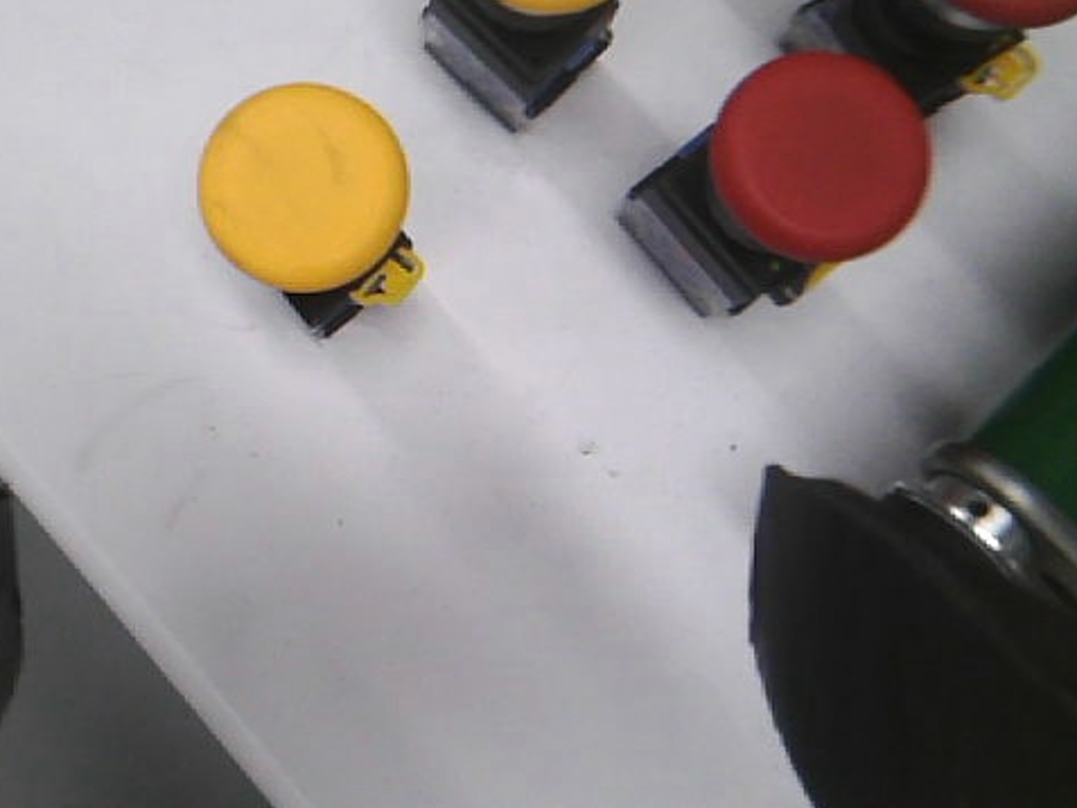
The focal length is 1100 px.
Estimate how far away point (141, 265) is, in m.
0.268
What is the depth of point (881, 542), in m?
0.091
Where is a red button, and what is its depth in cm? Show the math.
Location: (820, 138)
Edge pixels: (710, 156), (929, 156)
Apparent size = 929 - 710 = 219 px
Physical size ≈ 3.7 cm
Distance = focal length · physical size / apparent size = 1100 · 3.7 / 219 = 18.6 cm
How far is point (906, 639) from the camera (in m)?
0.086
